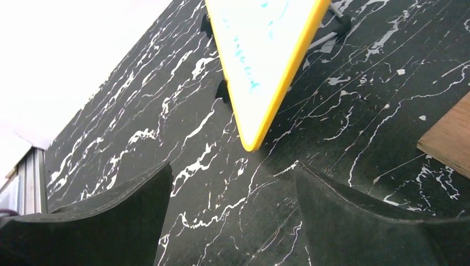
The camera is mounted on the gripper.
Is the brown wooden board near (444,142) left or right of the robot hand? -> right
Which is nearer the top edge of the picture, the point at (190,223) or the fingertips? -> The fingertips are closer to the top edge than the point at (190,223).
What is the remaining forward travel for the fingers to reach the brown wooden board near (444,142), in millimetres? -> 16 mm in the pointing direction.
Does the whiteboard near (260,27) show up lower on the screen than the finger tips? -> No.
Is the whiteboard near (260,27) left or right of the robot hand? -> Right.
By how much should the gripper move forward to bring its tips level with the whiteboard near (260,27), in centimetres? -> Estimated 9.9 cm.
